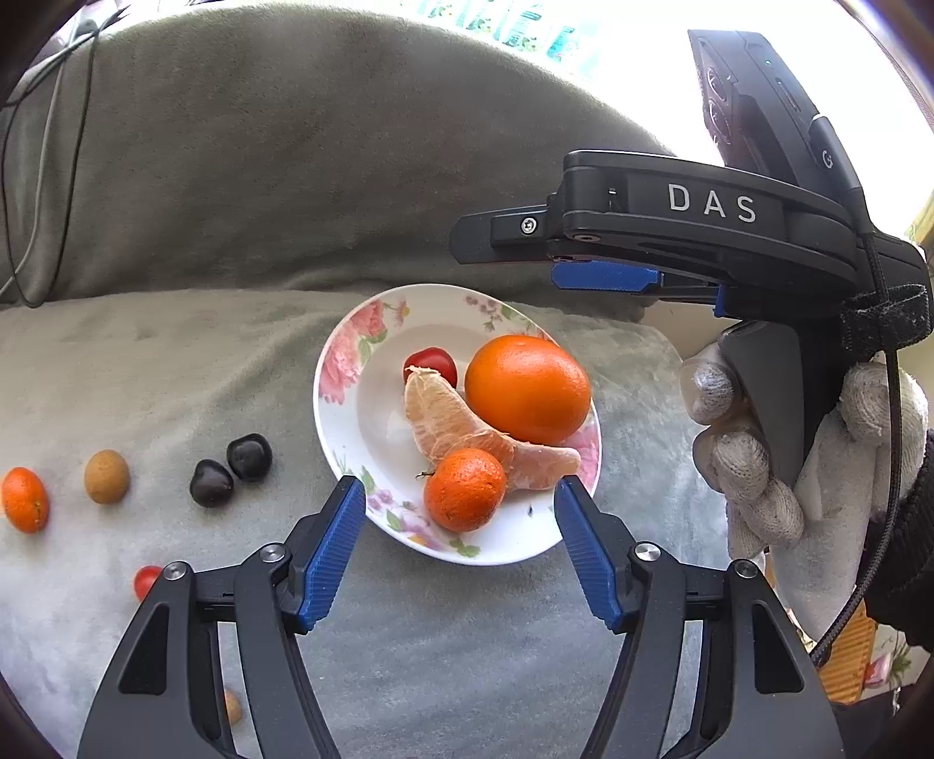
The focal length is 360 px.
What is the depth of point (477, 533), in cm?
17.2
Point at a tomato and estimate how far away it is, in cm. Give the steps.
Position in the image: (436, 359)
Opposite edges: (405, 362), (456, 368)
Apparent size = √((456 − 405)² + (368 − 362)²) = 51 px
True size ≈ 3.0 cm
Depth = focal length × true size ÷ apparent size = 360 × 3.0 ÷ 51 = 21.2 cm
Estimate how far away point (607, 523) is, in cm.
8.6
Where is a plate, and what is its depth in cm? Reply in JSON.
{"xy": [365, 433], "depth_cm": 18.4}
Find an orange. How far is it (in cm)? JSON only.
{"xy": [523, 386], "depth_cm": 18.8}
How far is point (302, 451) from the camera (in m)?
0.180
